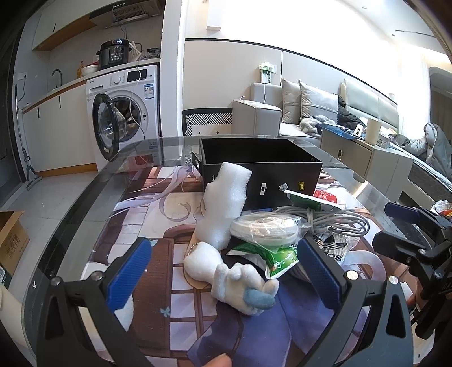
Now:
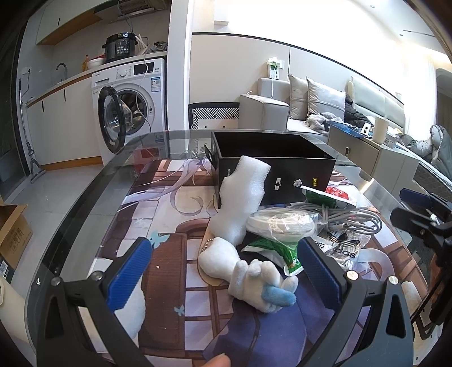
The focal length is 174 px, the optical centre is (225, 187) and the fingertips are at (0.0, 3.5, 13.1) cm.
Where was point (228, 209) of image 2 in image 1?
[211, 215]
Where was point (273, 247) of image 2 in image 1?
[256, 251]
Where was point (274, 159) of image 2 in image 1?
[259, 164]
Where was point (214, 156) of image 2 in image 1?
[201, 162]
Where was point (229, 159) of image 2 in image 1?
[212, 165]
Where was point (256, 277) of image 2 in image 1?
[236, 280]
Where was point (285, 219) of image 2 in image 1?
[267, 223]
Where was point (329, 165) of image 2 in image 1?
[316, 168]
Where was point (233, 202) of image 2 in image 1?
[215, 207]
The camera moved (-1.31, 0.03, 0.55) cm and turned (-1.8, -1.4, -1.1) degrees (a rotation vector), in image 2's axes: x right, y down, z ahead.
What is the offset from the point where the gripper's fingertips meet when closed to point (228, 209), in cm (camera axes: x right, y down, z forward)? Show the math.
In image 1: (211, 215)
Lens distortion: small
Without the rotation = (211, 215) rotated by (1.8, 1.4, 1.1) degrees = (215, 209)
Disparity in x = 215 − 228 = -13 px
Pixels from centre = 215 − 225 = -10 px
Depth = (focal length × move right − pixels from centre × move ahead) / disparity = (174 × (-1.31) − (-10) × 0.55) / (-13) = (-227.94 − (-5.5)) / (-13) = -222.44 / (-13) = 17.1 cm
Right of the camera = (x − centre x) × depth / focal length = (228 − 225) × 17.1 / 174 = 0.3 cm
Down from the camera = (y − centre y) × depth / focal length = (209 − 187) × 17.1 / 174 = 2.2 cm
Offset = (right, down, depth) − fingertips = (0.3, 2.2, 17.1) − (0.0, 3.5, 13.1) = (0.3, -1.3, 4.0) cm
Would closing now pinch that exact spot? no
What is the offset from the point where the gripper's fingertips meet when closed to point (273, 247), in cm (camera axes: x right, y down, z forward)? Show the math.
In image 1: (256, 251)
Lens distortion: too large to triangulate
Depth ≈ 15.5 cm
Right of the camera ≈ 4.7 cm
Down from the camera ≈ 5.8 cm
Offset = (right, down, depth) − fingertips = (4.7, 5.8, 15.5) − (0.0, 3.5, 13.1) = (4.7, 2.3, 2.4) cm
Would closing now pinch that exact spot? no
